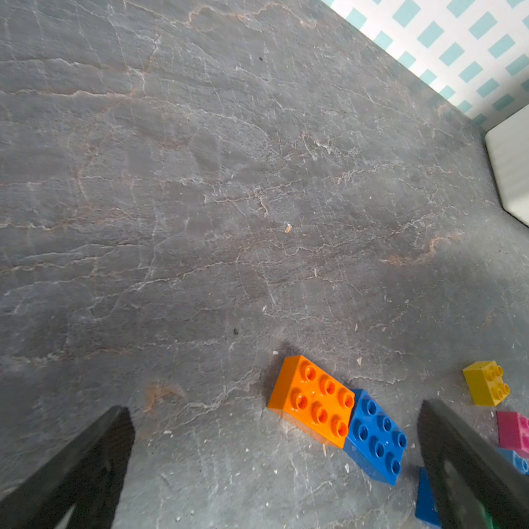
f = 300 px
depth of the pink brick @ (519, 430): 11 inches.
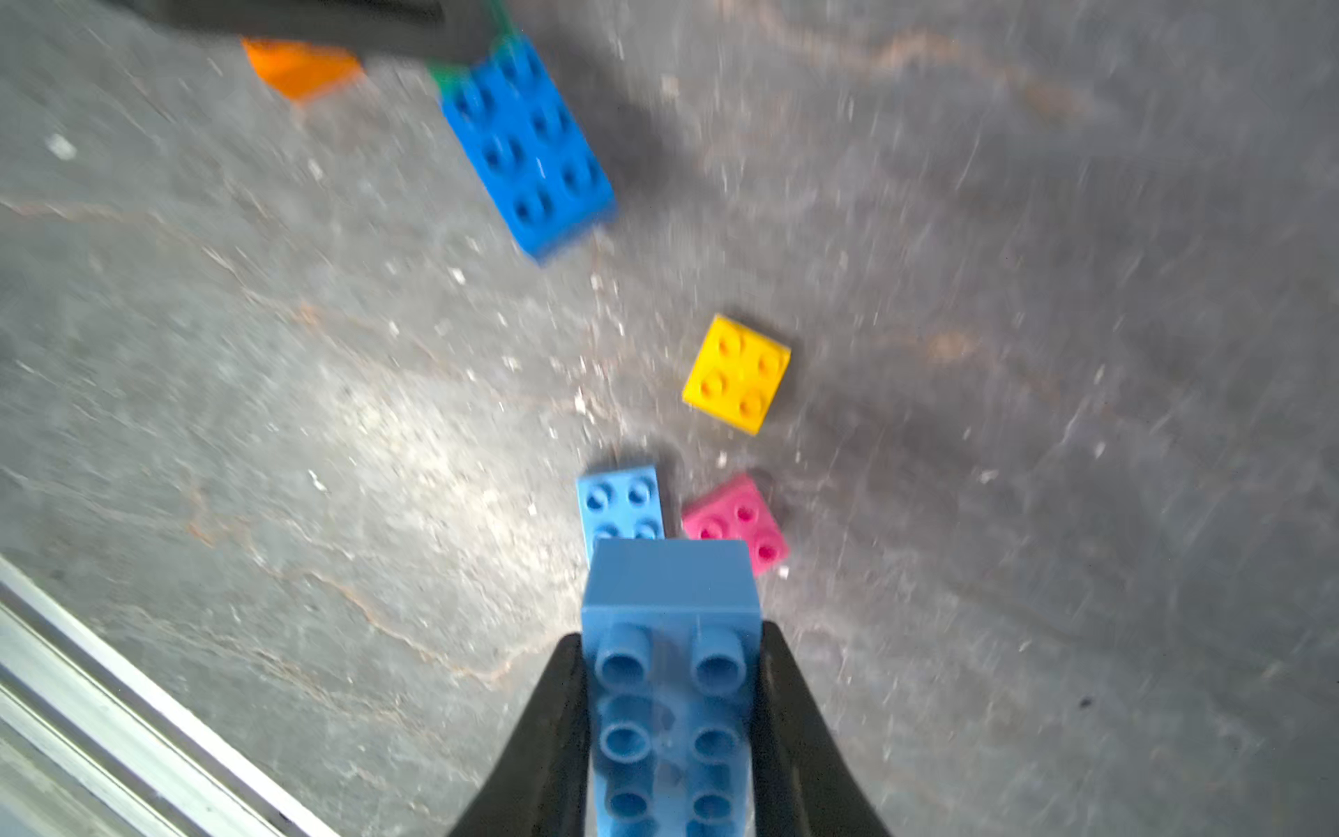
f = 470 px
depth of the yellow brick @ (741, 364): 7 inches.
